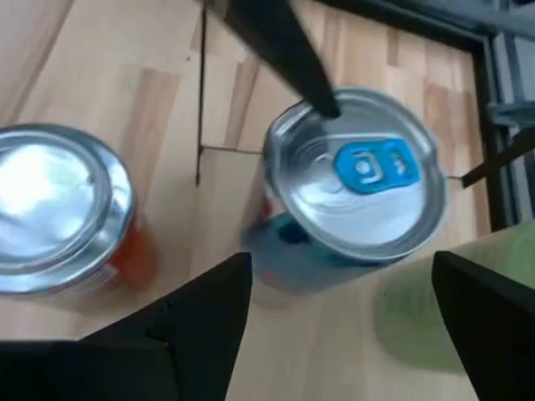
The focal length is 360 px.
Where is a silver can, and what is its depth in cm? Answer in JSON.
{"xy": [54, 238], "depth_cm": 12.2}
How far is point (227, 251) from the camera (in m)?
0.21
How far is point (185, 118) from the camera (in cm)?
27.7
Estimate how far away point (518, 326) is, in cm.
6.8
